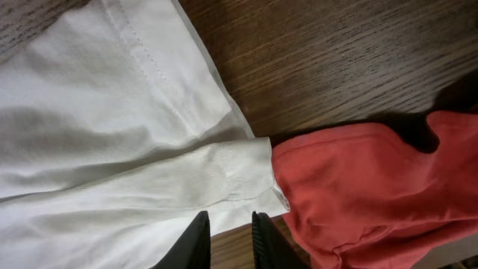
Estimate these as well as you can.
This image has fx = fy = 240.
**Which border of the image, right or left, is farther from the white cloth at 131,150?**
right

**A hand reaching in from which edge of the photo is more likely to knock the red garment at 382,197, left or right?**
right

